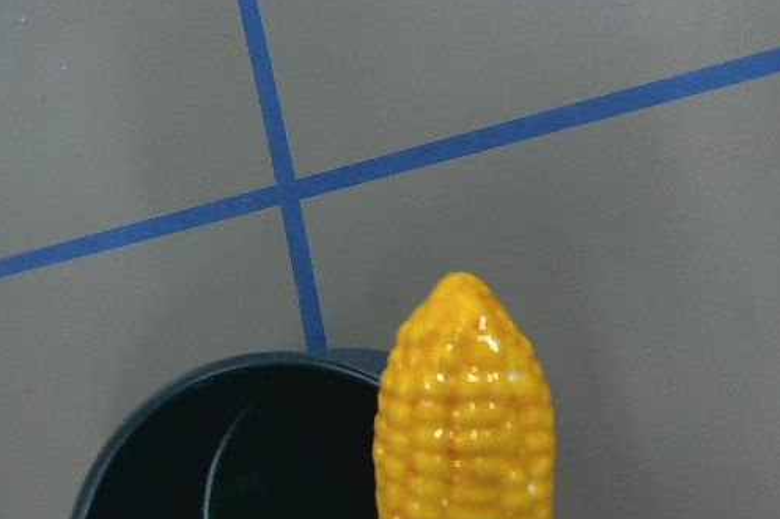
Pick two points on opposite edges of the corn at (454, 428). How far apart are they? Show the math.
Actual size ≈ 3.6 cm
Edge pixels: (375, 428), (554, 428)
Apparent size = 554 − 375 = 179 px
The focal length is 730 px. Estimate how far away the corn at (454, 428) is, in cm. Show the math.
Depth = focal length × actual size ÷ apparent size = 730 × 3.6 ÷ 179 = 14.7 cm
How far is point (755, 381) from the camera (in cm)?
29.1
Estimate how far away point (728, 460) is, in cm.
29.1
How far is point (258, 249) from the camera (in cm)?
35.1
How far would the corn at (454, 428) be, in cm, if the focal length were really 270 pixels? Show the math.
Depth = focal length × actual size ÷ apparent size = 270 × 3.6 ÷ 179 = 5.4 cm
